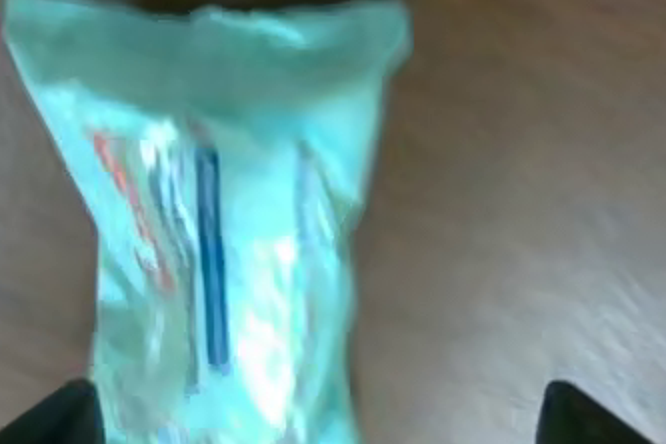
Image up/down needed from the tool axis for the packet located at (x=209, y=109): up
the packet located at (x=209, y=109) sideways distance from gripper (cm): left 2.0
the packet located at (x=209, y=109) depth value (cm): 12.5
